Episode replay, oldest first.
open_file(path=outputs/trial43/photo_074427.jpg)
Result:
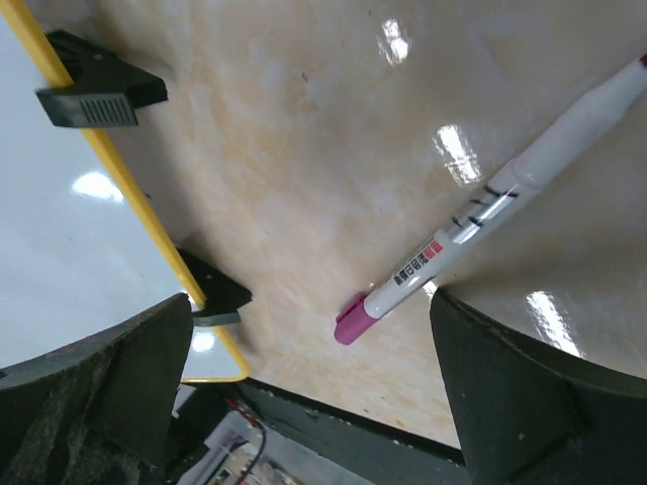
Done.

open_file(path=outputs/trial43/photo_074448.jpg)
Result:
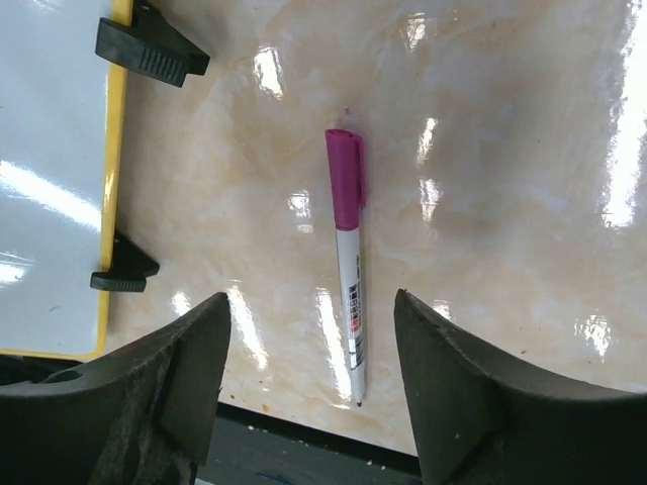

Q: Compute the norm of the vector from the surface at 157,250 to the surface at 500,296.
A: 20.4 cm.
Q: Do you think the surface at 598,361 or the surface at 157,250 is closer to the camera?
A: The surface at 598,361.
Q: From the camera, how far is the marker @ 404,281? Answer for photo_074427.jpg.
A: 14.3 cm.
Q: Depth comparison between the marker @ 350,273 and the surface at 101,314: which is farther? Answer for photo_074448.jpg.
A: The surface at 101,314.
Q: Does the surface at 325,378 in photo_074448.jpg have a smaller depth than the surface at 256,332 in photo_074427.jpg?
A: Yes.
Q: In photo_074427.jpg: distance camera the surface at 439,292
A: 14.4 cm.
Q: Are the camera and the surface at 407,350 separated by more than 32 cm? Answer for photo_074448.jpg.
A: No.
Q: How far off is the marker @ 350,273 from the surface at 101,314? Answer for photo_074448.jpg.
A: 19.9 cm.
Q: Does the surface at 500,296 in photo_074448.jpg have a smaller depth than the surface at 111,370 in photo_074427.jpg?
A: No.
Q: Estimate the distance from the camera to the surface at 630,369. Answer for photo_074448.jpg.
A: 16.5 cm.
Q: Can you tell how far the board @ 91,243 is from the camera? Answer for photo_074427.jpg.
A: 20.6 cm.
